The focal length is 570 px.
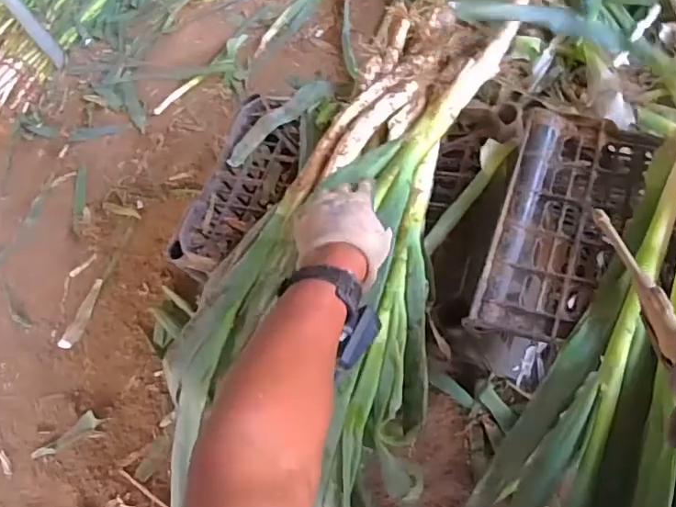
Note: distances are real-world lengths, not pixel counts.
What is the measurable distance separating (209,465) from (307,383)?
4.40 inches

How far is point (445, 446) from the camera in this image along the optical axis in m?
0.827

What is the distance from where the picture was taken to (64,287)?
4.233 feet

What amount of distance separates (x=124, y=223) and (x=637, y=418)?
117.1 cm

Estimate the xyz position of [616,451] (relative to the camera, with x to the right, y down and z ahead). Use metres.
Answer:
(0.250, 0.195, 0.463)

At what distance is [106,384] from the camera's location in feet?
3.660

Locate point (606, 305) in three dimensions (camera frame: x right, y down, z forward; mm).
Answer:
(259, 56, 505)

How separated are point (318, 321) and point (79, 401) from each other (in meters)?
0.923

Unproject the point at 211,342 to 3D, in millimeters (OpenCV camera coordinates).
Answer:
(-159, 110, 681)

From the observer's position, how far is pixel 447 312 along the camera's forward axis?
620 millimetres

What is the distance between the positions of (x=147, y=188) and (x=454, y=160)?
2.866ft

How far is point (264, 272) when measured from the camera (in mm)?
703

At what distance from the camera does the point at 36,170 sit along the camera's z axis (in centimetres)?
155.3

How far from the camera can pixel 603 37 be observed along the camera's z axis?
0.859 meters

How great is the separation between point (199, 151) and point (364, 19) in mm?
505

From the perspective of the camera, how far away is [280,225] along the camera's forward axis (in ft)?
2.373

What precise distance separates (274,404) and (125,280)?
3.181 feet

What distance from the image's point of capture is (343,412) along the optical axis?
23.51 inches
